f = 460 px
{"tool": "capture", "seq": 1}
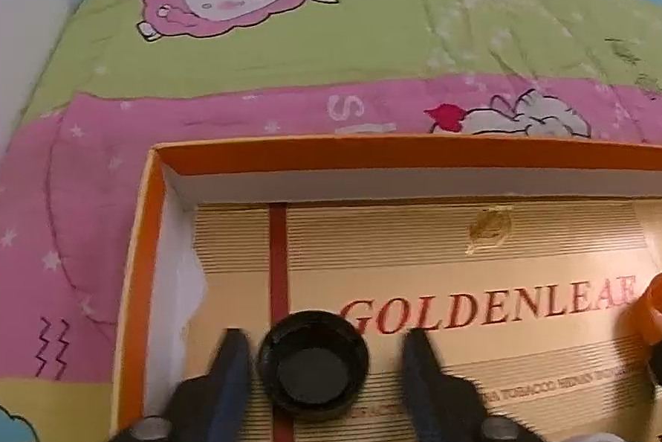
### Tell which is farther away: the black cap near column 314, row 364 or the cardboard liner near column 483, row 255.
the cardboard liner

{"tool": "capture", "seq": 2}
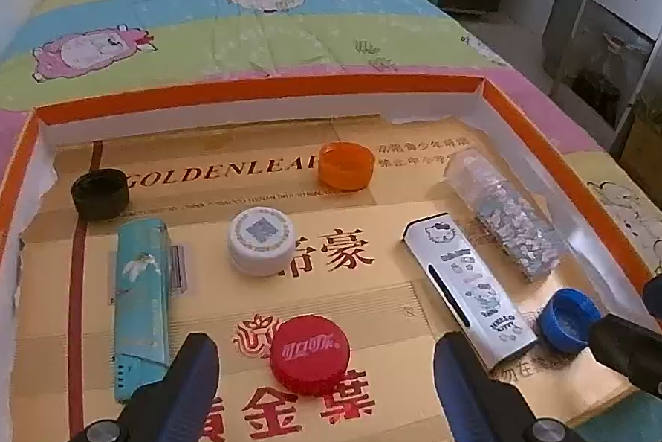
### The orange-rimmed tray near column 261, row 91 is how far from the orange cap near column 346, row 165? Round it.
0.07 m

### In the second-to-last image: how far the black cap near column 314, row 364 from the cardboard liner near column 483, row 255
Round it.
0.07 m

